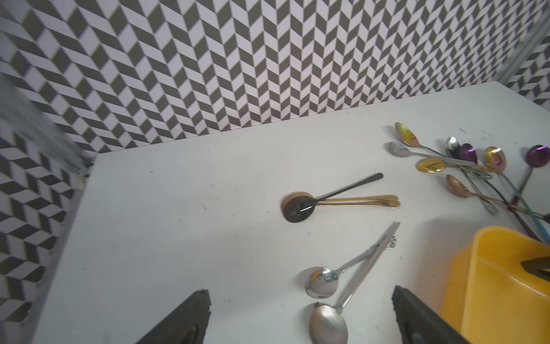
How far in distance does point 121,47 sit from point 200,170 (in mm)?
214

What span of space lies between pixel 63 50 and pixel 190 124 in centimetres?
19.3

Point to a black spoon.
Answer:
(298,208)

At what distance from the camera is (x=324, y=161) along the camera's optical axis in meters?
0.403

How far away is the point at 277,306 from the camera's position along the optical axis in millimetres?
254

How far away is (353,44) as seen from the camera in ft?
1.348

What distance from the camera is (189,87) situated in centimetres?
37.4

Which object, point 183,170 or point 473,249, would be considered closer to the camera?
point 473,249

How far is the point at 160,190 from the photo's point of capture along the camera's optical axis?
1.169 feet

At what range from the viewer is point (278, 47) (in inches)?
14.58

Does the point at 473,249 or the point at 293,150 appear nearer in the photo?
the point at 473,249

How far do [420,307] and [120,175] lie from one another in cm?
49.1

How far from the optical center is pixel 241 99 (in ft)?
1.383

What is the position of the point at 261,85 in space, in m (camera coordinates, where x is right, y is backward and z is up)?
(-0.059, -0.412, 0.195)

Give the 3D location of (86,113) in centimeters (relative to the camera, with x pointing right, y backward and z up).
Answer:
(-37.8, -35.7, 12.0)

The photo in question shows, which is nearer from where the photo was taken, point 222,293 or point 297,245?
point 222,293

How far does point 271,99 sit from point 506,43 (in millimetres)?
673

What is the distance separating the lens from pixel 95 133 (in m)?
0.385
